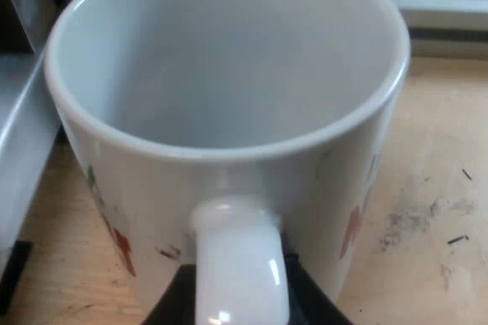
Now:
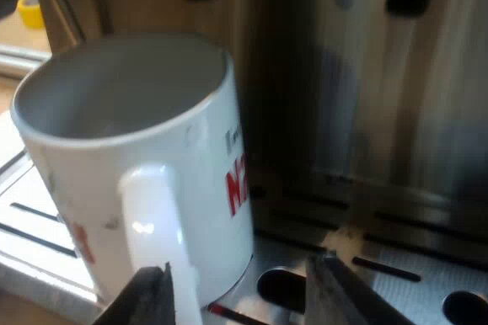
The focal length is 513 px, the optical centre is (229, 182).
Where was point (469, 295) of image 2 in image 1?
out of view
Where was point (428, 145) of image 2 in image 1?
out of view
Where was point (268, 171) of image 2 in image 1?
out of view
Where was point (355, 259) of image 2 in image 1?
out of view
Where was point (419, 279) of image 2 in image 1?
out of view
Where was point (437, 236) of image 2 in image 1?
out of view
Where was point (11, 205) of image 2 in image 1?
out of view
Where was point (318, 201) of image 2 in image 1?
out of view
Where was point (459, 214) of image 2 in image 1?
out of view
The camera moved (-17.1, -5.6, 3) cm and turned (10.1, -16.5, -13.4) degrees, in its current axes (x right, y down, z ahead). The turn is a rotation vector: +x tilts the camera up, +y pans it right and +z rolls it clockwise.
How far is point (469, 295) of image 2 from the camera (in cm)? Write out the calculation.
In image 1: out of view, so can't triangulate
Estimated depth ~ 21.7 cm
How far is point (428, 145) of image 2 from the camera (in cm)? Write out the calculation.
In image 1: out of view, so can't triangulate
Estimated depth ~ 24.3 cm
